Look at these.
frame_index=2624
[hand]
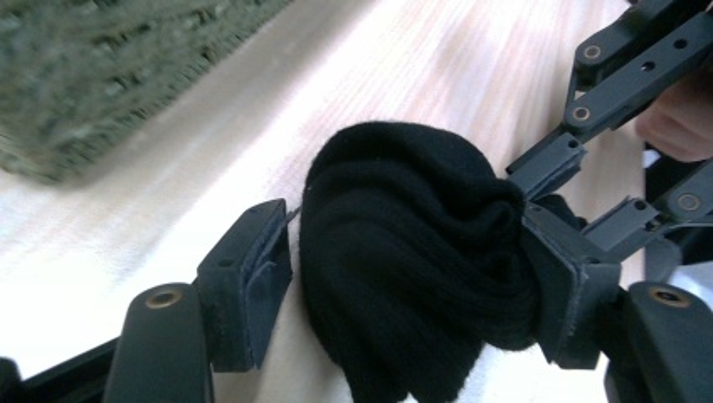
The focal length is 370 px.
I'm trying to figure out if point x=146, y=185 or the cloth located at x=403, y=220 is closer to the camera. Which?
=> cloth located at x=403, y=220
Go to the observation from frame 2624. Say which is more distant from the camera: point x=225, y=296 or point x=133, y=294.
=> point x=133, y=294
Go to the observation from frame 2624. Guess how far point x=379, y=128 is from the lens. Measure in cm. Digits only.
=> 8.8
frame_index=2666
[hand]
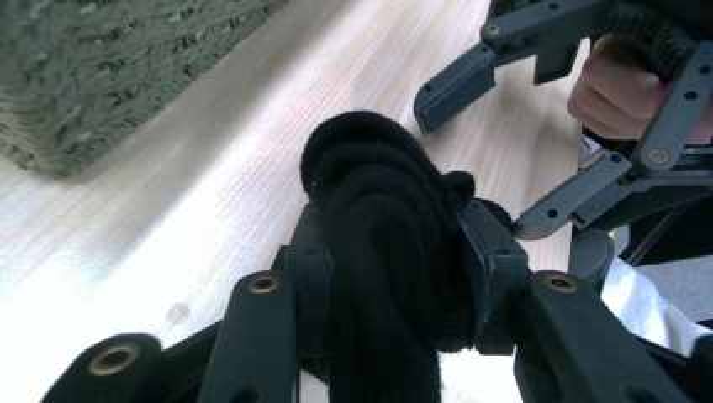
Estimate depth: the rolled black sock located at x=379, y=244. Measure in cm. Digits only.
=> 7.7
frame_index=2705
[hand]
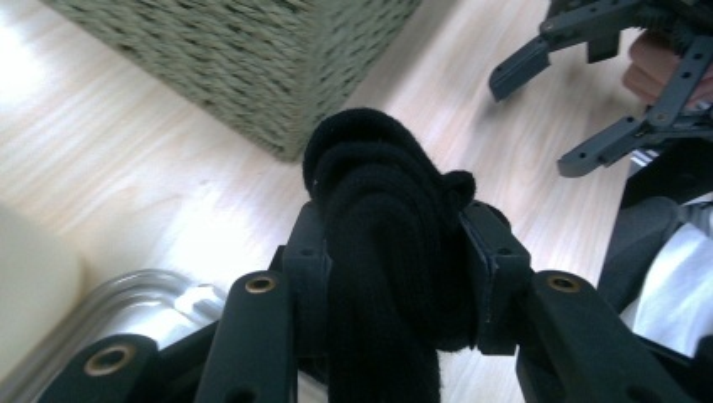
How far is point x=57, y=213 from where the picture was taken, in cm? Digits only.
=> 17.3
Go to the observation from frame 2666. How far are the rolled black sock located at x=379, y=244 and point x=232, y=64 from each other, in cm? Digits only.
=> 12.0
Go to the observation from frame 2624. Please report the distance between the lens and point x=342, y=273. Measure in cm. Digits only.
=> 8.0
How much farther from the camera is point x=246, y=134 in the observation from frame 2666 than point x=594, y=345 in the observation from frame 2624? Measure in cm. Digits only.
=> 7.7
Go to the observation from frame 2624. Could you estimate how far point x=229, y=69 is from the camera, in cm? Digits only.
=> 12.6
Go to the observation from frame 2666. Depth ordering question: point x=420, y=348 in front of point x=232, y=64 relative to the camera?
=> yes
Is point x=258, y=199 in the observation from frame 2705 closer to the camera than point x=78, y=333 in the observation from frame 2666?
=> no
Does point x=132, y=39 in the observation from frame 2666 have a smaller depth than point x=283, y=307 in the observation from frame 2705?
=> no
